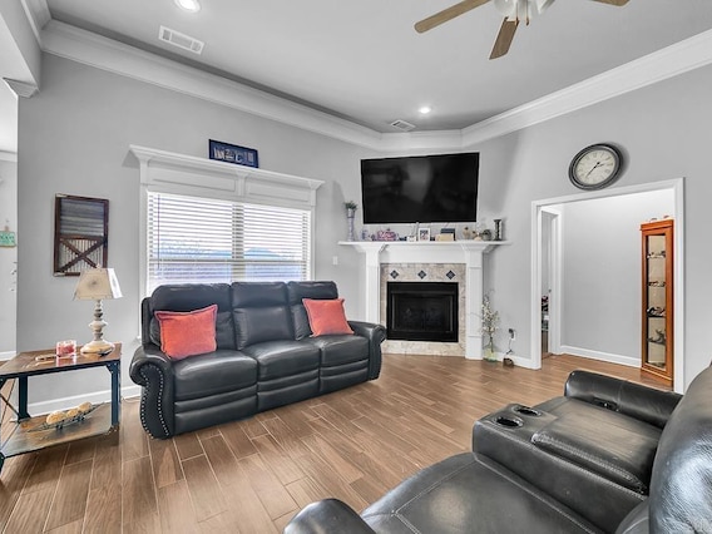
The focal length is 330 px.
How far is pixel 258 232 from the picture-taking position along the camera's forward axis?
4002 mm

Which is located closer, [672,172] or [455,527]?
[455,527]

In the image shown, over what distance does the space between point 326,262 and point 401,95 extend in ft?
7.53

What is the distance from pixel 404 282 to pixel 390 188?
139cm

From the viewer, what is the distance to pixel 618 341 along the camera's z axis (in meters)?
4.29

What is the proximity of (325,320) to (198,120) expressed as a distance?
2534 millimetres

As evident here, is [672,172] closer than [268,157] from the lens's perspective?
Yes

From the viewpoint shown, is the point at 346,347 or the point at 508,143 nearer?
the point at 346,347

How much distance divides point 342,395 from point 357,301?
1.83 m

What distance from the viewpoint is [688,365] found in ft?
9.51

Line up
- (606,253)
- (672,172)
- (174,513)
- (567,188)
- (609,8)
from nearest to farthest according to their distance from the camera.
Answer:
(174,513) → (609,8) → (672,172) → (567,188) → (606,253)

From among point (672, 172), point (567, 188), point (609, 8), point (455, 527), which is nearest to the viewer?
point (455, 527)

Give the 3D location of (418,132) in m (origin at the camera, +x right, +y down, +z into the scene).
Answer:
(0.94, -2.03, 4.90)

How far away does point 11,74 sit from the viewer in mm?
2564

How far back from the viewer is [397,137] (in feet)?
16.4

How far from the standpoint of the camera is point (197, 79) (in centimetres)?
344

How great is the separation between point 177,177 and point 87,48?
124 centimetres

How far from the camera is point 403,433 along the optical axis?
2475 mm

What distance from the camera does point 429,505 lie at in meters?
1.04

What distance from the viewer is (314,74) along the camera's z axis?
11.4ft

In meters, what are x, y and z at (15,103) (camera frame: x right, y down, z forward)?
(-3.23, -1.55, 3.15)

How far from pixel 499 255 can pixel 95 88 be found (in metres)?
4.81

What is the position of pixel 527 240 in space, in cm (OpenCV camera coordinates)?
(219, -34, 412)
